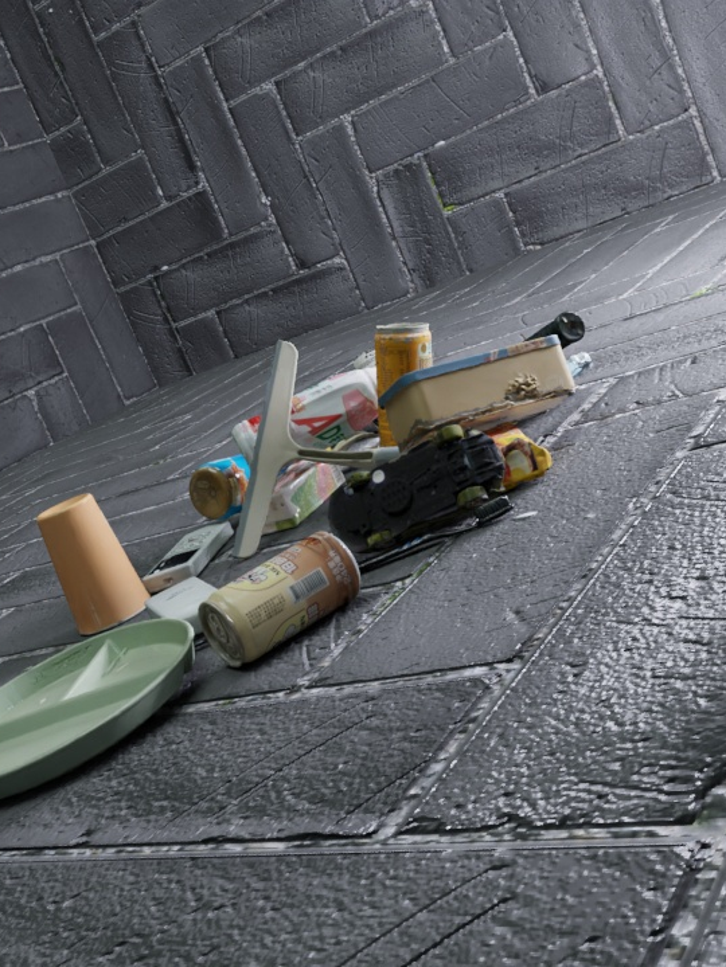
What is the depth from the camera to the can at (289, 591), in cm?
92.3
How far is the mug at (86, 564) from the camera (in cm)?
120.3
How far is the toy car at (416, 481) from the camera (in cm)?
103.1
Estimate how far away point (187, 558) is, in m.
1.286
